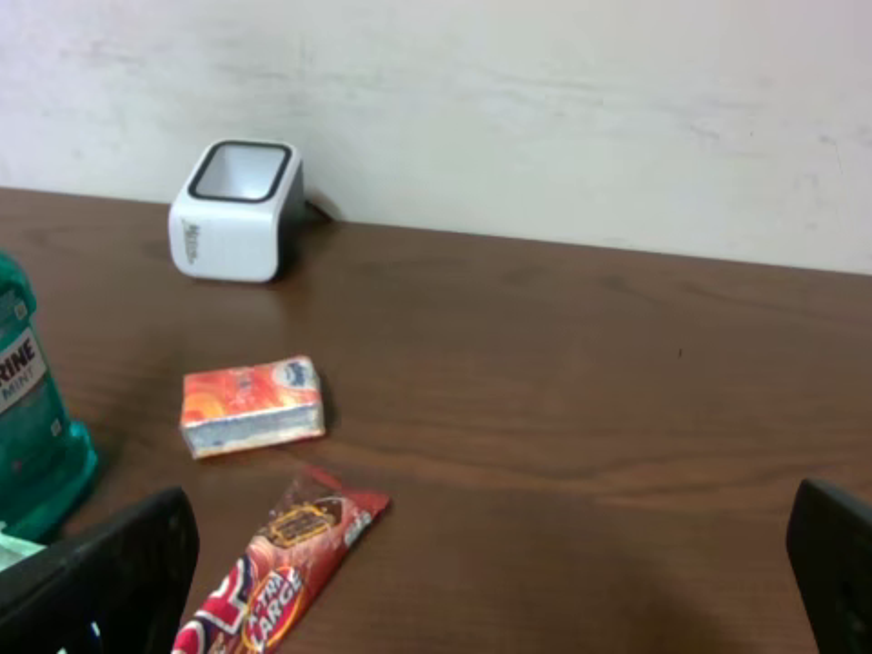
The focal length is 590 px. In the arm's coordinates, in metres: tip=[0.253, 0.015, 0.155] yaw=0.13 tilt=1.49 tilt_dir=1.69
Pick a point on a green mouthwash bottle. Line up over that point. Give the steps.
Green mouthwash bottle: pixel (0, 455)
Spot straight below the gripper: below the image
Offset right in the image ≈ -0.192 m
Offset up in the image ≈ 0.117 m
Image right, in the arm's axes = (cos(yaw), sin(yaw)) = (cos(0.13), sin(0.13)) = (0.992, 0.130)
Image up, in the arm's axes = (-sin(yaw), cos(yaw)) = (-0.130, 0.992)
Move = offset right × image right + offset up × image up = -0.192 × (0.992, 0.130) + 0.117 × (-0.130, 0.992) = (-0.206, 0.091) m
New position = tip + move = (0.253, 0.015) + (-0.206, 0.091) = (0.047, 0.106) m
Distance to move = √((-0.206)² + 0.091²) = 0.225 m
Lined up already (within 0.02 m)? 0.225 ≥ 0.02, so no
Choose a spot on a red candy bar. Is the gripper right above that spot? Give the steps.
Red candy bar: pixel (324, 515)
Spot straight below the gripper: below the image
Offset right in the image ≈ -0.066 m
Offset up in the image ≈ 0.128 m
Image right, in the arm's axes = (cos(yaw), sin(yaw)) = (cos(0.13), sin(0.13)) = (0.992, 0.130)
Image up, in the arm's axes = (-sin(yaw), cos(yaw)) = (-0.130, 0.992)
Move = offset right × image right + offset up × image up = -0.066 × (0.992, 0.130) + 0.128 × (-0.130, 0.992) = (-0.082, 0.118) m
New position = tip + move = (0.253, 0.015) + (-0.082, 0.118) = (0.171, 0.133) m
Distance to move = √((-0.082)² + 0.118²) = 0.144 m
Lined up (within 0.02 m)? 0.144 ≥ 0.02, so no
